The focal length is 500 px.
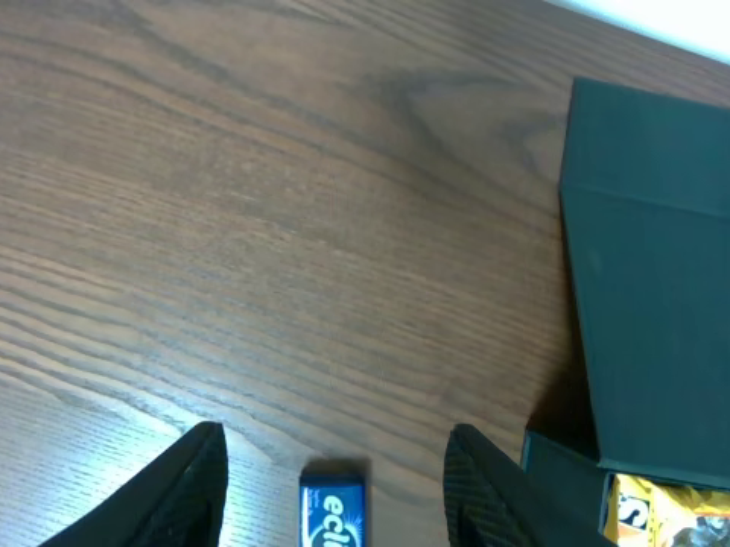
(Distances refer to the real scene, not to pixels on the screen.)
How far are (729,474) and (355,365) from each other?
0.681ft

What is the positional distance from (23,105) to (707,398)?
45.1cm

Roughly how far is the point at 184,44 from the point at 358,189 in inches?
5.92

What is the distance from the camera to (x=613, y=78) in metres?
0.358

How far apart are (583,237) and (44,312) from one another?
0.349 meters

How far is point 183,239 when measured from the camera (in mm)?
310

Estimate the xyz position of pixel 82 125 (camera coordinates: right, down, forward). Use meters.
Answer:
(-0.183, -0.096, 0.307)

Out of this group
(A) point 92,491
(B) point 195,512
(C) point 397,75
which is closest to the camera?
(B) point 195,512

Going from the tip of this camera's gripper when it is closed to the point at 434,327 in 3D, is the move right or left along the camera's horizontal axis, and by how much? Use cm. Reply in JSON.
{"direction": "right", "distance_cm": 5.2}

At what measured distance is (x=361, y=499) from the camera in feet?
0.956

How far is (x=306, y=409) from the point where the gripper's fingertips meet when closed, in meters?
0.225

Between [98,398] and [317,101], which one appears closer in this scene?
[98,398]

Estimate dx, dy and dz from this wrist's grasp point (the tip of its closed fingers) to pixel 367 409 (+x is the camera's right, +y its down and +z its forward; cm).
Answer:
(0.8, 5.3, 22.2)

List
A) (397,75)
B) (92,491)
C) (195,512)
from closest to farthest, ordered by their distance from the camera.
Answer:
1. (195,512)
2. (92,491)
3. (397,75)

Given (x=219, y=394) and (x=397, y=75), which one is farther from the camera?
(x=397, y=75)

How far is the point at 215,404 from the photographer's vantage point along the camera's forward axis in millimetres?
305

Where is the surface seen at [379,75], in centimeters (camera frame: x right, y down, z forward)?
(0.9, -13.5, 33.6)

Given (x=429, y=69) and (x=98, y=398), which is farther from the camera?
(x=429, y=69)

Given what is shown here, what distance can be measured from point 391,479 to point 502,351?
0.360 ft

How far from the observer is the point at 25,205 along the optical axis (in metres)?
0.298

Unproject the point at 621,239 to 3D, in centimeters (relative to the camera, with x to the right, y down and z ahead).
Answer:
(16.8, -2.3, 33.5)

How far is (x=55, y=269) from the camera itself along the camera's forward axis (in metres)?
0.298

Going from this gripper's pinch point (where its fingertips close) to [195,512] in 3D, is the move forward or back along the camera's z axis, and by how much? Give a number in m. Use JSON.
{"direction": "back", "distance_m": 0.018}

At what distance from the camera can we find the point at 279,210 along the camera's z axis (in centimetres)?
32.0

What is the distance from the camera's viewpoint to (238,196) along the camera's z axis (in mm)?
317

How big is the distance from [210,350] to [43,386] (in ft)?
0.345

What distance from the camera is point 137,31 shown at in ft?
1.038
